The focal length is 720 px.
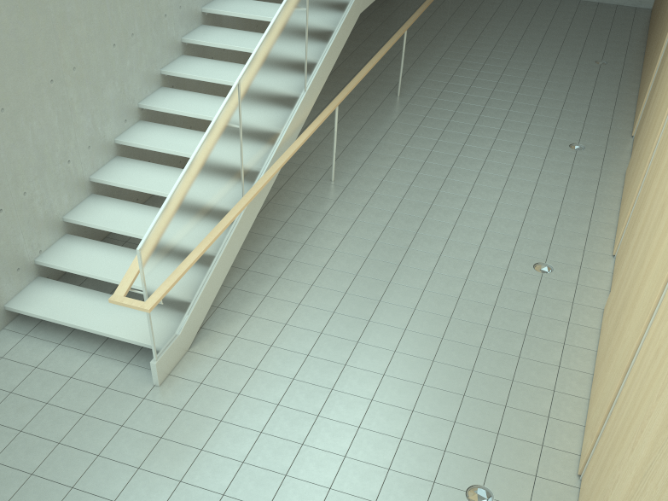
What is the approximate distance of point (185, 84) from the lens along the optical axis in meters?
8.48

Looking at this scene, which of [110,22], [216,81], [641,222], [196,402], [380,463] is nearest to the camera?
[380,463]

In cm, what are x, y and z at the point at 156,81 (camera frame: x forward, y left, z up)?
(789, 178, 162)

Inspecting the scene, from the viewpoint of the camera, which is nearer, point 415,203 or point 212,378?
point 212,378

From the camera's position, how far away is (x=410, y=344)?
6102 mm

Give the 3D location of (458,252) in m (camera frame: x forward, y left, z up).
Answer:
(7.40, -1.21, -0.04)

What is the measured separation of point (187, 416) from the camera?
5.21m

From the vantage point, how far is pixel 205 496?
15.0 ft

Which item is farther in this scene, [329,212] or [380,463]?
[329,212]

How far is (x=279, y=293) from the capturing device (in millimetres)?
6655

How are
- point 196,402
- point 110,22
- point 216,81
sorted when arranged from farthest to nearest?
point 216,81, point 110,22, point 196,402

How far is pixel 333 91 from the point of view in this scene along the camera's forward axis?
1085 cm

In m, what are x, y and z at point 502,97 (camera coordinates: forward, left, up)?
(10.91, -2.27, 1.96)

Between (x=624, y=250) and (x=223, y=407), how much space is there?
12.7 feet

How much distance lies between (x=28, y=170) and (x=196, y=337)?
1880 millimetres

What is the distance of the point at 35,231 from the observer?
630cm

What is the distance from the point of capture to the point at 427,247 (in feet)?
24.5

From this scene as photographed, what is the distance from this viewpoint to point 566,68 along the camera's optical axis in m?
12.0

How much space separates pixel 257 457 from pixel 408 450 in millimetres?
1081

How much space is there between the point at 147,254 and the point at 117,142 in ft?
8.44

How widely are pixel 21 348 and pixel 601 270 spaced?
5302 millimetres

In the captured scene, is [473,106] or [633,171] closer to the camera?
[633,171]

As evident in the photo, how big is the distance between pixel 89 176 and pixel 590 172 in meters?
5.57
